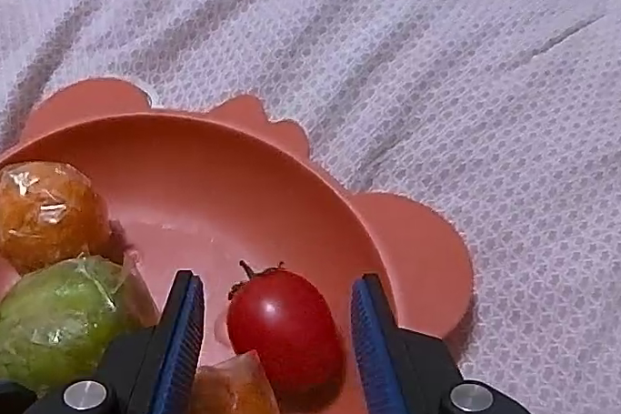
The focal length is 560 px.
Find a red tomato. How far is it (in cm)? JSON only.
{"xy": [287, 328], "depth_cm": 13.4}
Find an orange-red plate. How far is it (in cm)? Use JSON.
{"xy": [192, 164], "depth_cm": 17.7}
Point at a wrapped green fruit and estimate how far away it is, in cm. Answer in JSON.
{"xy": [55, 323], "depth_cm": 12.8}
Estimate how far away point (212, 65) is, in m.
0.214
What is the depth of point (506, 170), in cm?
16.7
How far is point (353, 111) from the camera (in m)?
0.190
